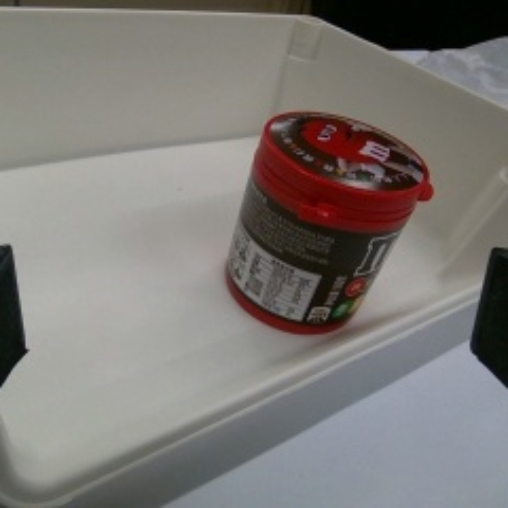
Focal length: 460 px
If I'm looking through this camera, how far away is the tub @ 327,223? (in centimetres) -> Around 16.2 cm
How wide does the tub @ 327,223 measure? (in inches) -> Around 2.3 in
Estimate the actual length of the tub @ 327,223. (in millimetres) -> Around 90 mm
